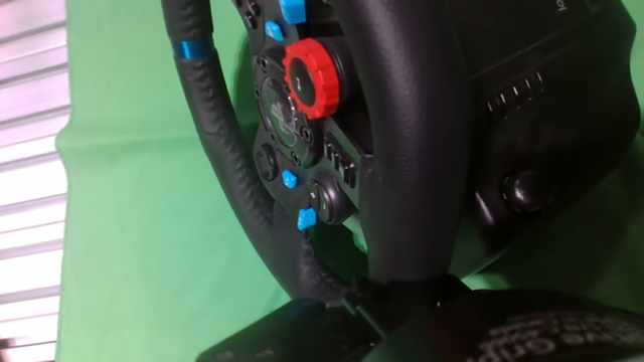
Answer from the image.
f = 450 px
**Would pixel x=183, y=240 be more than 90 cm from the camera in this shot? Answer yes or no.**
no

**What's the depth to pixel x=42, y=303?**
Estimated at 0.463 m.

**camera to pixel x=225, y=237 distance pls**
Its depth is about 0.428 m.

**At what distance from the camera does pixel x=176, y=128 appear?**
The depth is 0.440 m.

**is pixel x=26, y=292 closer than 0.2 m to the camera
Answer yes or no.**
no

